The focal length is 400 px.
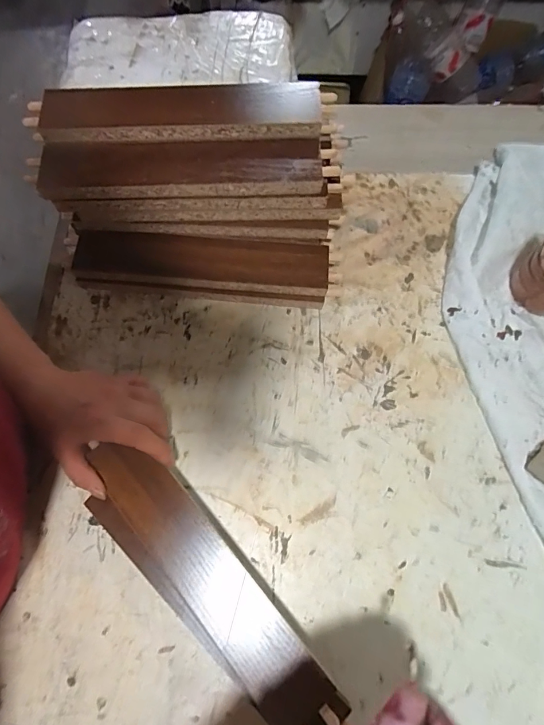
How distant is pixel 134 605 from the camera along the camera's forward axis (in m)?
0.329

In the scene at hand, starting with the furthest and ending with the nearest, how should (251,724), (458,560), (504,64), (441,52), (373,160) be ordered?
(504,64) → (441,52) → (373,160) → (458,560) → (251,724)

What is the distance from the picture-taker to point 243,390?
1.269ft

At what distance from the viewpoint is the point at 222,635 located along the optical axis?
0.982 ft

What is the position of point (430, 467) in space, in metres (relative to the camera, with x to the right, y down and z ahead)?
(0.140, 0.094, 0.378)

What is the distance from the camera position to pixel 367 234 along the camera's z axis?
1.478 ft

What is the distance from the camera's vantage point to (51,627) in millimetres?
319

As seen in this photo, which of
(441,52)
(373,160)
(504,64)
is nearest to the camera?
(373,160)

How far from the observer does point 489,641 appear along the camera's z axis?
0.341 meters

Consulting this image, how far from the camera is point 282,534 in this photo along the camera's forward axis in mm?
353

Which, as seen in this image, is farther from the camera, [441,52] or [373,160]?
[441,52]

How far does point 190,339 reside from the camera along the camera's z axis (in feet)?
1.321

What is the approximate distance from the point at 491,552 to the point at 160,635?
28.5 centimetres

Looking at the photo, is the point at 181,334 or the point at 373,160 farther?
the point at 373,160

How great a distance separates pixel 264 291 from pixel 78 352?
0.652 ft

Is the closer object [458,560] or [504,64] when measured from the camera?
[458,560]

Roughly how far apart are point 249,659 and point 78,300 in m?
0.361

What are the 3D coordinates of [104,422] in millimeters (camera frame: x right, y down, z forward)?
(-141, 49, 323)

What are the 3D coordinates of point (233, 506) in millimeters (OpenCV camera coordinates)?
(-36, 128, 357)

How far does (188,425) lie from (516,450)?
29.8cm

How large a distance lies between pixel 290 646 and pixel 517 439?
262mm

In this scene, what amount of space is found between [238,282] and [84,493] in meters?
0.244

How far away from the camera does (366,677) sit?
12.82 inches
